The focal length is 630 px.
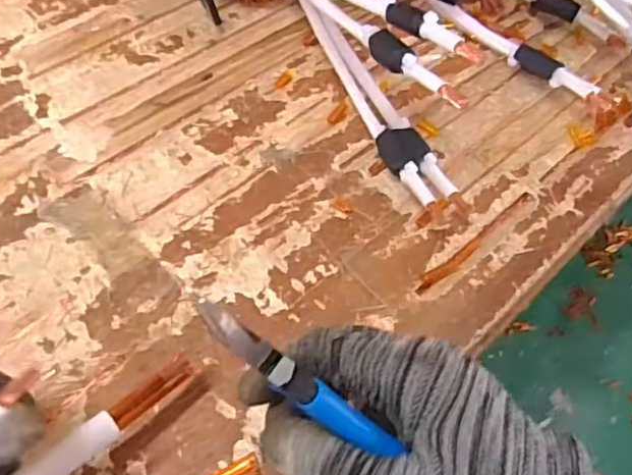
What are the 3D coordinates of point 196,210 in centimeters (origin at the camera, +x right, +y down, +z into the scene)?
(-6.8, -1.7, 37.7)

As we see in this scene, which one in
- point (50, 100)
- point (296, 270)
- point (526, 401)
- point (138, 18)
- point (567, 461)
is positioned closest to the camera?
point (567, 461)

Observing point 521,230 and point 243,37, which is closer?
point 521,230

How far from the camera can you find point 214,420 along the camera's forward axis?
1.029ft

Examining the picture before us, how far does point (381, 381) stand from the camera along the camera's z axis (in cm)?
22.6

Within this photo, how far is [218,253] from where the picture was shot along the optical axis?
0.36 metres

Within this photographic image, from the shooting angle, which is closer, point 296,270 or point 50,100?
point 296,270

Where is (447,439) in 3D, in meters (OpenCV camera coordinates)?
(0.045, 0.067, 0.210)

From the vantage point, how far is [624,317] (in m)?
1.12

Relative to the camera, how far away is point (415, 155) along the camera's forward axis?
37.8 centimetres

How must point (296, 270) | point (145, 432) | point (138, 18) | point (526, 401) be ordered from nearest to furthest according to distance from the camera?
point (145, 432) → point (296, 270) → point (138, 18) → point (526, 401)

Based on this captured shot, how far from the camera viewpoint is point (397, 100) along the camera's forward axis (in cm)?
42.5

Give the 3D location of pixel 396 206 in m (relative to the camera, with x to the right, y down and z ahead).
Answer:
(0.050, -0.019, 0.379)

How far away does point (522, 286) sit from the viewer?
35.1 centimetres

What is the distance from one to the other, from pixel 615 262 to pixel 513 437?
1.09 metres

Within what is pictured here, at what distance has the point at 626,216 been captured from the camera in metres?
1.24

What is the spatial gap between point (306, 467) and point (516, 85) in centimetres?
32.6

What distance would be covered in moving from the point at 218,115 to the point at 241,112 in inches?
0.60

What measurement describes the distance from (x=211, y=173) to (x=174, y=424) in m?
0.15

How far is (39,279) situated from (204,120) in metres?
0.14

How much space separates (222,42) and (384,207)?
18.1 centimetres

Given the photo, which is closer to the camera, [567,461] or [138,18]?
[567,461]

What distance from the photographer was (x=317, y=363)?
0.784 feet
